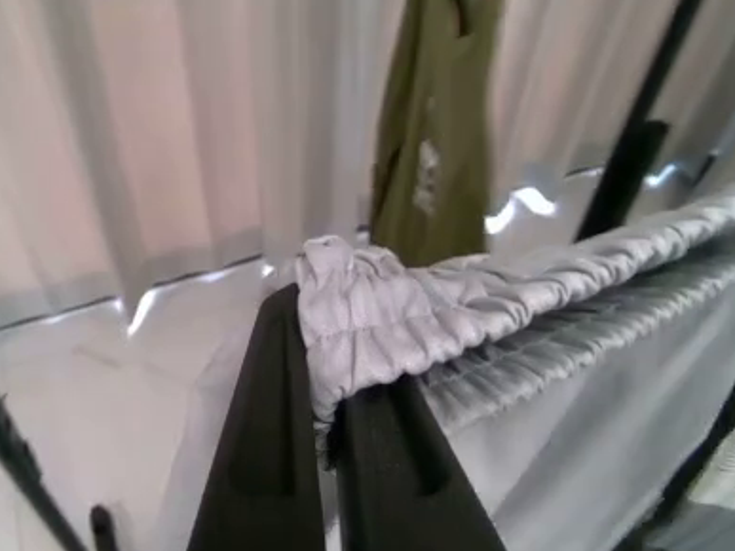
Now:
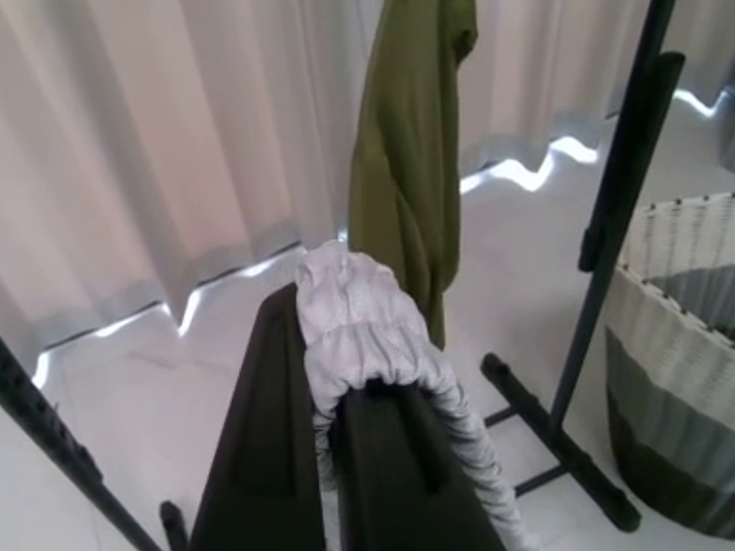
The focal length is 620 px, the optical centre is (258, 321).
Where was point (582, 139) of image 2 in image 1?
[543, 191]
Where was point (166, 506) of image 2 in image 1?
[97, 510]
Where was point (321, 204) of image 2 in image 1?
[292, 218]
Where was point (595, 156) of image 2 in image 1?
[553, 208]
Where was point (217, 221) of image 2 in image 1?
[183, 223]
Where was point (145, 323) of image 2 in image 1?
[94, 318]
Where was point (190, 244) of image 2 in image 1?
[152, 243]
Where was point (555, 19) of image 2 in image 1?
[535, 74]
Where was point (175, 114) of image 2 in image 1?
[156, 109]
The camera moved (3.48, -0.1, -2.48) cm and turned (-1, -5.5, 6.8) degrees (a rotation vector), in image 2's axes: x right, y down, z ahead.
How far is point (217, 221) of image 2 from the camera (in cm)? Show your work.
In image 1: (183, 223)
Lens distortion: small
Corrected for the turn = (183, 223) rotated by (1, 5.5, -6.8) degrees = (231, 219)
Shift in x = 231 − 217 = 14 px
Pixels from centre = 231 − 258 = -27 px
Depth = (focal length × move right − pixels from centre × move ahead) / shift = (620 × 3.48 − (-27) × (-2.48)) / 14 = (2157.6 − 66.96) / 14 = 2090.64 / 14 = 149.3 cm
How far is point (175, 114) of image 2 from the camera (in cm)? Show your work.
In image 1: (156, 109)
Lens distortion: small
Corrected for the turn = (156, 109) rotated by (1, 5.5, -6.8) degrees = (191, 110)
Shift in x = 191 − 175 = 16 px
Pixels from centre = 191 − 258 = -67 px
Depth = (focal length × move right − pixels from centre × move ahead) / shift = (620 × 3.48 − (-67) × (-2.48)) / 16 = (2157.6 − 166.16) / 16 = 1991.44 / 16 = 124.5 cm
